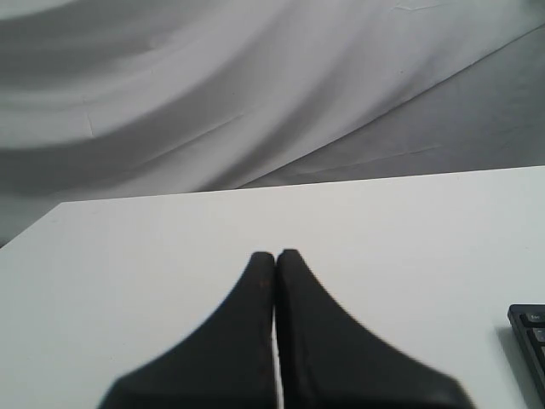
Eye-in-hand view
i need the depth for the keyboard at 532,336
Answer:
Roughly 30.1 centimeters.
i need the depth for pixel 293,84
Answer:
Roughly 107.9 centimeters.
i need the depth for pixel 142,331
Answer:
Roughly 40.6 centimeters.
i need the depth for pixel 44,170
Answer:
Roughly 116.8 centimeters.
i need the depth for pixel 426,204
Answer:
Roughly 53.8 centimeters.
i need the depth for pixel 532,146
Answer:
Roughly 110.1 centimeters.
